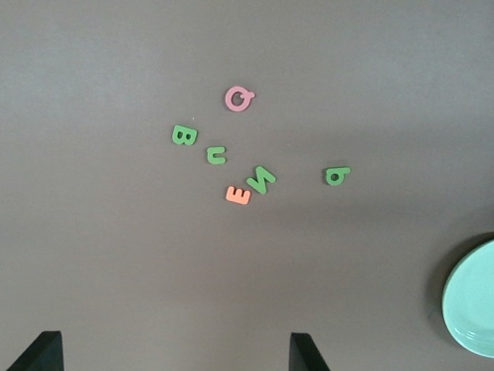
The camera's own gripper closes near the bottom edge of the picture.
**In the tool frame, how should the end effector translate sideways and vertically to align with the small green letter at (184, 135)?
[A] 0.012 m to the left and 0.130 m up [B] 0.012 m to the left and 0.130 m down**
A

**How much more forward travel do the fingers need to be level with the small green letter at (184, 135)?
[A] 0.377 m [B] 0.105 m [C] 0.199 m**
A

